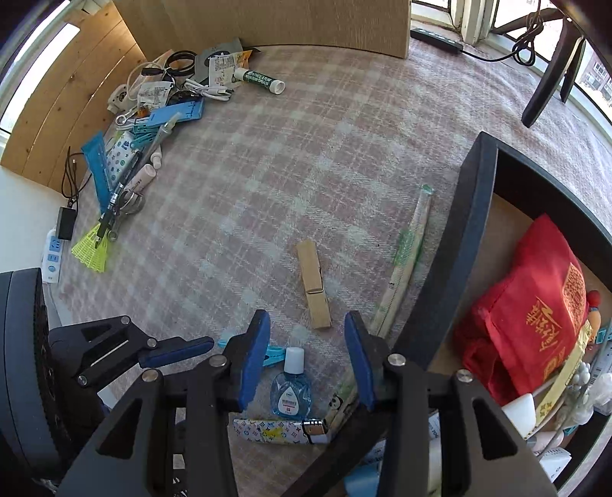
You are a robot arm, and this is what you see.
How far does the point at 417,178 lie from the point of view of this shot (cm)?
=> 15.5 cm
What's the distance to the point at 376,266 from the camera position (cm)?
=> 15.4 cm
How far from the camera would you say the point at 258,82 is (cm)?
=> 19.4 cm
The point at 288,299 is how far from the camera (cm)?
=> 16.7 cm
Give the 3D distance separating the point at 338,312 and the point at 258,82. Use cm.
=> 23.4 cm
Say the depth of the point at 338,312. Use cm.
=> 15.6 cm
What distance is the point at 398,83 from the camera at (cm)?
=> 17.1 cm
